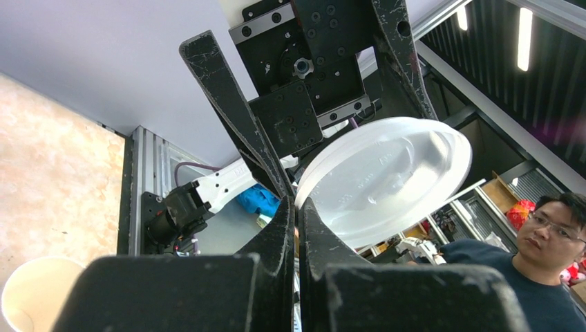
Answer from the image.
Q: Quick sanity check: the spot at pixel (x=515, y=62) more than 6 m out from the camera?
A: No.
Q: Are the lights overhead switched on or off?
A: They're switched on.
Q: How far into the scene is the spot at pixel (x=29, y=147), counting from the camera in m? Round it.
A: 0.5
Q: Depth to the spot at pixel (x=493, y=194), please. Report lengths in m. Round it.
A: 3.4
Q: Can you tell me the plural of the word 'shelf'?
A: The plural of 'shelf' is 'shelves'.
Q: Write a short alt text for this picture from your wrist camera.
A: A black robot gripper at a pale, translucent rounded object in a workshop, with a person in glasses off to the right.
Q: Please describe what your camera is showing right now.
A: My black gripper is at the bottom of the view, with a whitish, translucent rounded object right by its fingers. Beyond it are black metal brackets, a robot arm and a pale speckled surface on the left. A person wearing glasses and a dark top is at the right, in what looks like a workshop or lab with bright ceiling lights.
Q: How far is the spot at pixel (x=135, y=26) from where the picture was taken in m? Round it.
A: 0.6
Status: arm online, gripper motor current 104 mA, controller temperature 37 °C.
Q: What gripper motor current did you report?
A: 104 mA
